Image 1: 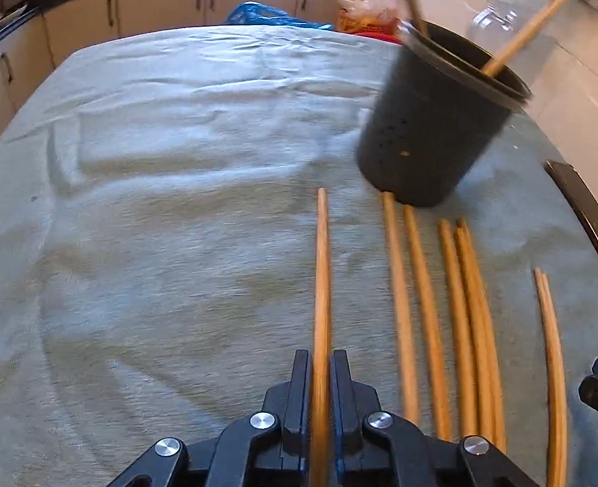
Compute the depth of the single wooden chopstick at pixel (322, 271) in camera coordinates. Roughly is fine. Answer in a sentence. The camera depth at the single wooden chopstick at pixel (322, 271) is 0.15 m.
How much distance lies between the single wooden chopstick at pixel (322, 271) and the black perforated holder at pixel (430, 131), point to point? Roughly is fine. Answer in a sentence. Between the single wooden chopstick at pixel (322, 271) and the black perforated holder at pixel (430, 131), the distance is 0.09 m.
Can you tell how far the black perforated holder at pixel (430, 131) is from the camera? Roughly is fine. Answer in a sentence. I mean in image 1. From where the picture was taken, the black perforated holder at pixel (430, 131) is about 0.15 m away.
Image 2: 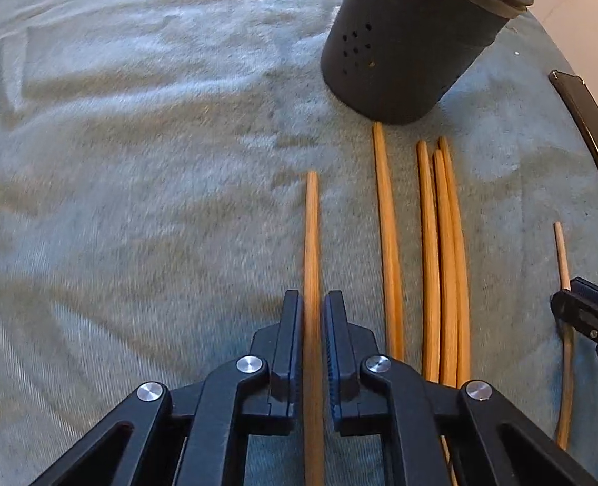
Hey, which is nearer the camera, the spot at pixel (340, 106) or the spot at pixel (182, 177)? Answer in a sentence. Out of the spot at pixel (340, 106) and the spot at pixel (182, 177), closest to the camera is the spot at pixel (182, 177).
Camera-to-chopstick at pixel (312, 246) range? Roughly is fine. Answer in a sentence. From the viewpoint of this photo, the chopstick at pixel (312, 246) is 0.14 m away.
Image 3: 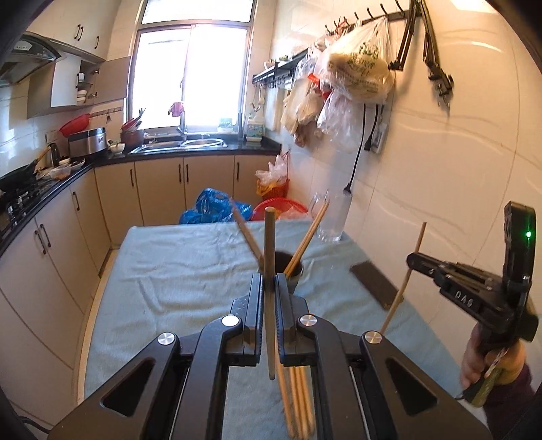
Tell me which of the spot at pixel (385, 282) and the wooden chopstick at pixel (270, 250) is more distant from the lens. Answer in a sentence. Out of the spot at pixel (385, 282) and the wooden chopstick at pixel (270, 250), the one further from the camera is the spot at pixel (385, 282).
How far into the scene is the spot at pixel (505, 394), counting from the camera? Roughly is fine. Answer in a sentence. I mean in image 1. The spot at pixel (505, 394) lies at roughly 0.13 m from the camera.
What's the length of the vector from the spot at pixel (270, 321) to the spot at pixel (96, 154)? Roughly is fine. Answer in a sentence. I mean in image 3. From the spot at pixel (270, 321) to the spot at pixel (96, 154) it is 1.74 m.
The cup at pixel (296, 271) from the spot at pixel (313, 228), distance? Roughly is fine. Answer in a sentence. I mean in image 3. Taking depth into account, the cup at pixel (296, 271) and the spot at pixel (313, 228) are 0.08 m apart.
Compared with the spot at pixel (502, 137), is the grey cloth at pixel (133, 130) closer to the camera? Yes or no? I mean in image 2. Yes
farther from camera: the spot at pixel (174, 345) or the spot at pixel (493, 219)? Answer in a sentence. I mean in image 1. Between the spot at pixel (493, 219) and the spot at pixel (174, 345), the one that lies farther from the camera is the spot at pixel (493, 219).
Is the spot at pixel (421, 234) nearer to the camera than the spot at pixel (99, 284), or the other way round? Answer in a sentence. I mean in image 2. Comparing the spot at pixel (99, 284) and the spot at pixel (421, 234), the smaller distance from the camera belongs to the spot at pixel (99, 284).
